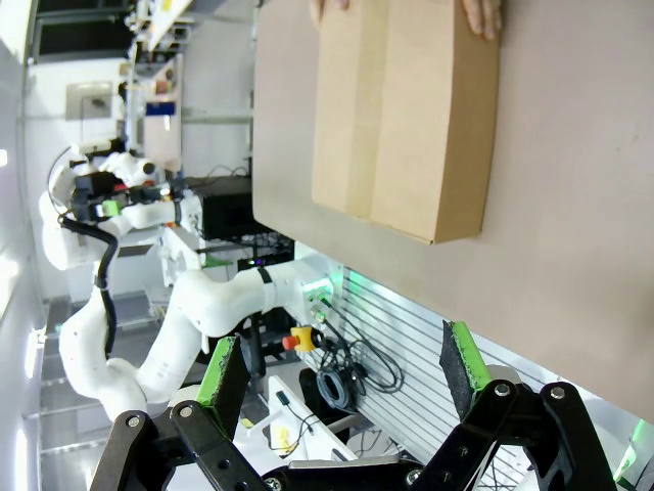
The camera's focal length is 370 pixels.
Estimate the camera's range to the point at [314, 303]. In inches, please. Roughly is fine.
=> 38
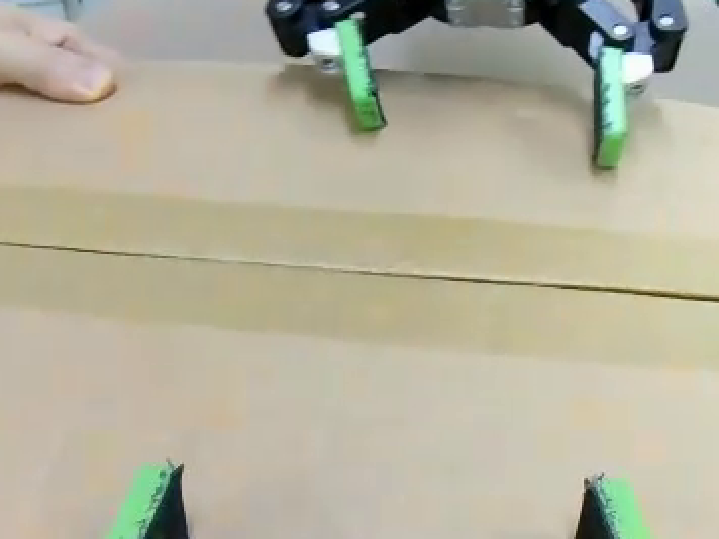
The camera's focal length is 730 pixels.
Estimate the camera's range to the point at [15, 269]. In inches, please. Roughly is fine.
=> 8
